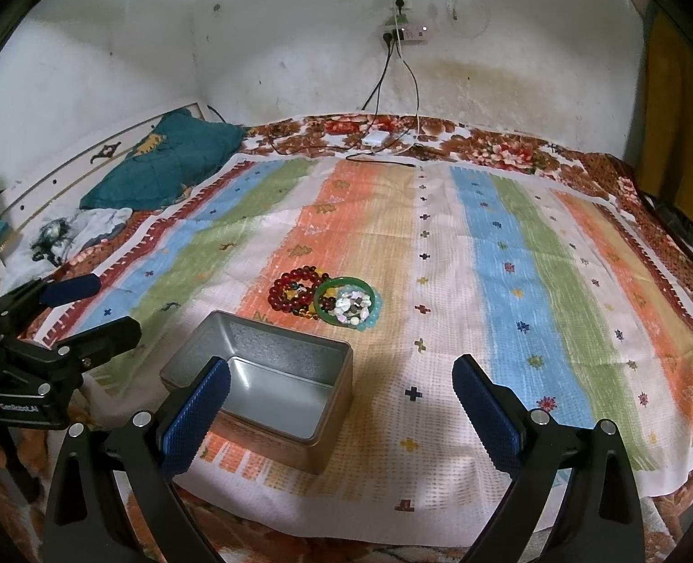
I want to know how far the point at (405, 219) is from the camera. Report lengths in mm. Just the number.
495
Of the point at (377, 366) and the point at (296, 164), is the latter farther from the camera? Reply YES or NO.
YES
The point at (265, 65) vs the point at (321, 184): is the first one farther from the camera? Reply YES or NO.
YES
Check whether the distance from the camera to the point at (404, 487) is below 70 millimetres. Reply YES or NO.
NO
Report the depth value at the point at (537, 176). Report lengths in mm. Just the number.
711
